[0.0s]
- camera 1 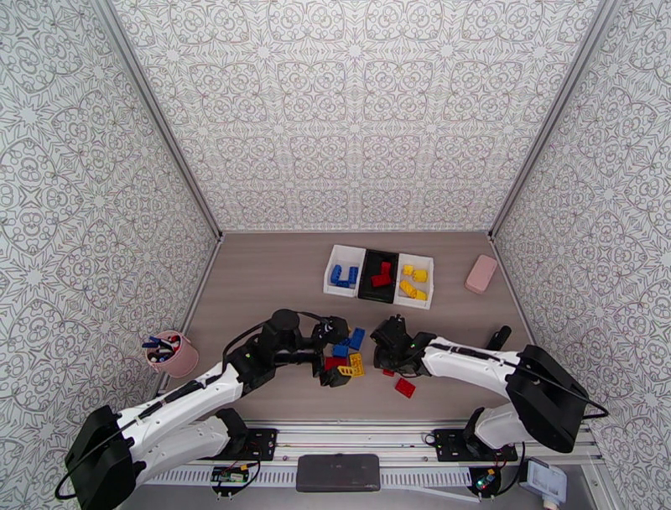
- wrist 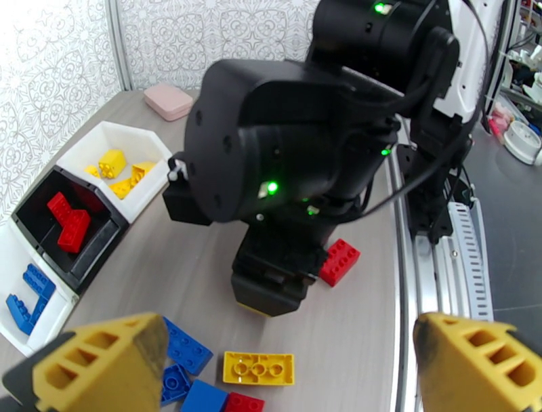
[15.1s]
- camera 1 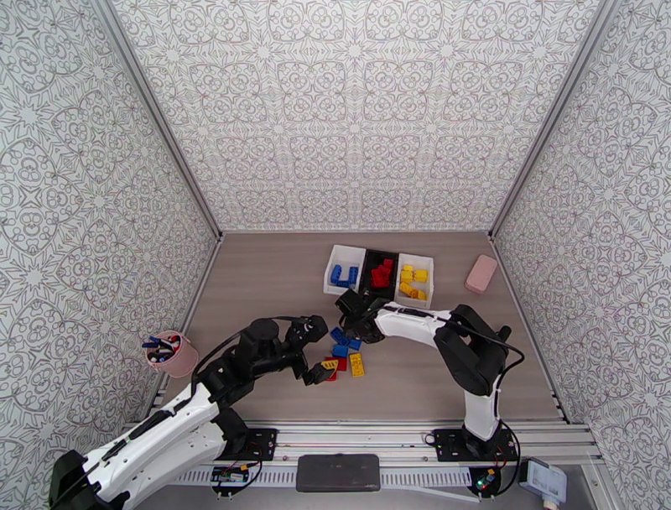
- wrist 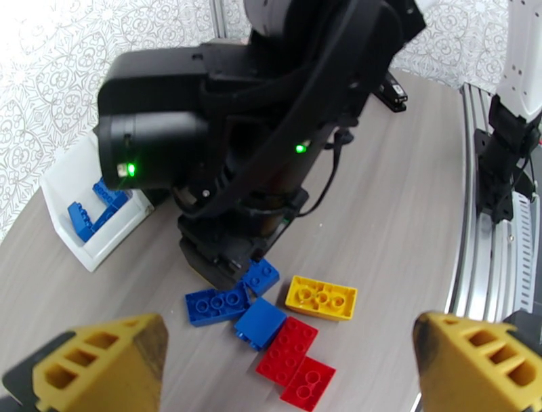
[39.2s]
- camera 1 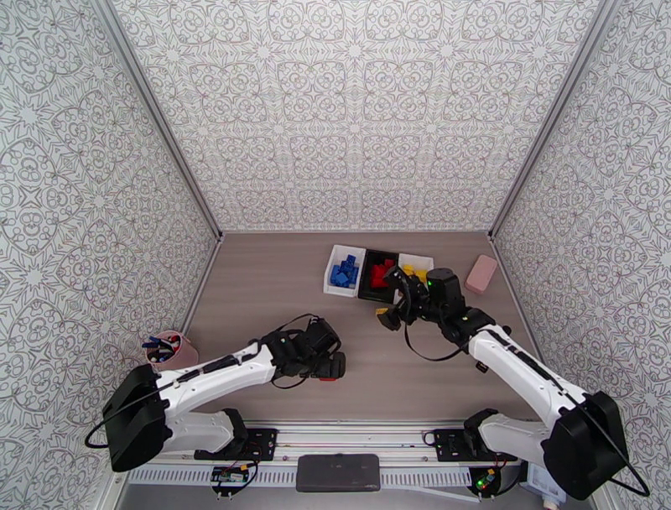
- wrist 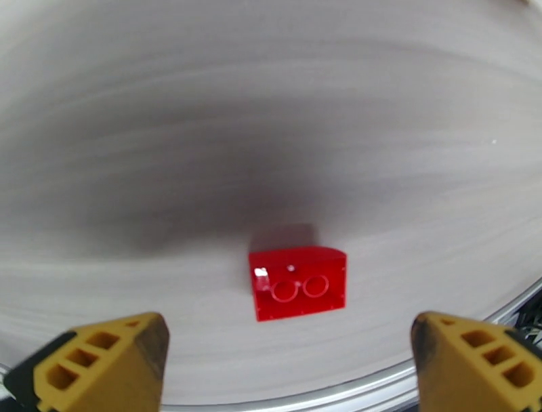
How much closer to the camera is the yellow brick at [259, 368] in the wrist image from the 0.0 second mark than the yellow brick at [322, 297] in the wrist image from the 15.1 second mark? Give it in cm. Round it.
4 centimetres

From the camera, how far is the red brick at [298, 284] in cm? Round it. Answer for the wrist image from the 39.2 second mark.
14 centimetres

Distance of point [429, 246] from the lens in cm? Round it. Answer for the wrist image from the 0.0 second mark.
34 centimetres

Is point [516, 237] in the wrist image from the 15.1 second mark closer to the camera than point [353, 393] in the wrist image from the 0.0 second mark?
no

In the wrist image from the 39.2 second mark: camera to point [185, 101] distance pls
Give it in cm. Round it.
13 centimetres

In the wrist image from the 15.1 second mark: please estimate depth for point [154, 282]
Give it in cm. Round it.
29 centimetres

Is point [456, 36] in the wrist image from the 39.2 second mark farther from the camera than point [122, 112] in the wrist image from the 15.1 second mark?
yes

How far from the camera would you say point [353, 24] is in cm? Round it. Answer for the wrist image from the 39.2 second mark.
14 centimetres

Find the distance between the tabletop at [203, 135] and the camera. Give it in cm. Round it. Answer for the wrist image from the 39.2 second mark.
13 centimetres

